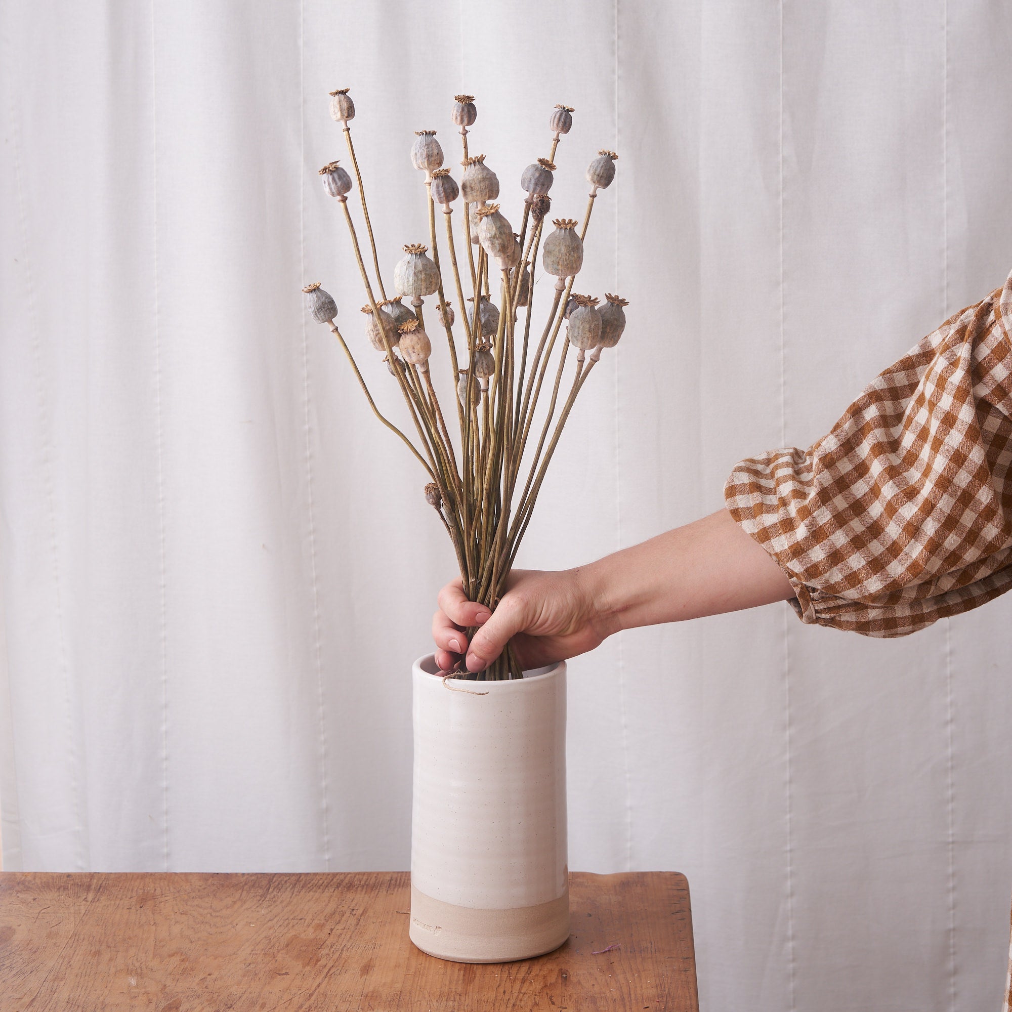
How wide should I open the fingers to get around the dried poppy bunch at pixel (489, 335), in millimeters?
200 mm

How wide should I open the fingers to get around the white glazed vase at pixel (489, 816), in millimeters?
108 mm

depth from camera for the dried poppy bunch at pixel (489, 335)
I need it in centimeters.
111.5 cm

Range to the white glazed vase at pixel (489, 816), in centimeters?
106.4 cm

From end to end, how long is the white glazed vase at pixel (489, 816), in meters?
0.196 m

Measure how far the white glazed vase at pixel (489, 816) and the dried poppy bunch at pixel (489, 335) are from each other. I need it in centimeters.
34.9 cm

